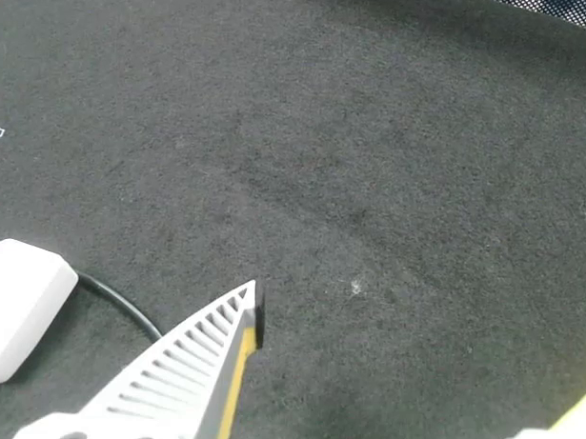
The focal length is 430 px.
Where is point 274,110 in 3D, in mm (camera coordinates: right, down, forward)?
(-11, -63, 252)

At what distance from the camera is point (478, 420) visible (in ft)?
0.518

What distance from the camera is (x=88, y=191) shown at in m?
0.216

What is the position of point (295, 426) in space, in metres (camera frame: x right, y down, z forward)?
(0.001, 0.074, 0.156)

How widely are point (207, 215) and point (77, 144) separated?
3.52 inches

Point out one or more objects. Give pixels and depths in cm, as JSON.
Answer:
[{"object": "corded white block", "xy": [16, 308], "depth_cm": 16.0}]

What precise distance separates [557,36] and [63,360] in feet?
1.158

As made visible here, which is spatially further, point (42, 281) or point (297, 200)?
point (297, 200)

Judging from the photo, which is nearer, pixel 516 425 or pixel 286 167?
pixel 516 425

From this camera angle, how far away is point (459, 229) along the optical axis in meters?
0.206

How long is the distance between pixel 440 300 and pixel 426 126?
10.8cm

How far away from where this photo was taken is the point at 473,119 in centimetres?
25.1

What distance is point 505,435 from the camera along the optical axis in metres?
0.155

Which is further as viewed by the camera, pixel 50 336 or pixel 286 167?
pixel 286 167

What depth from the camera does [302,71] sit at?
0.899 feet

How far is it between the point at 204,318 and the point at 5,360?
0.320 ft

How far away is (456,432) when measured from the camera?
155 mm

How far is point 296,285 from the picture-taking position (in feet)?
0.615
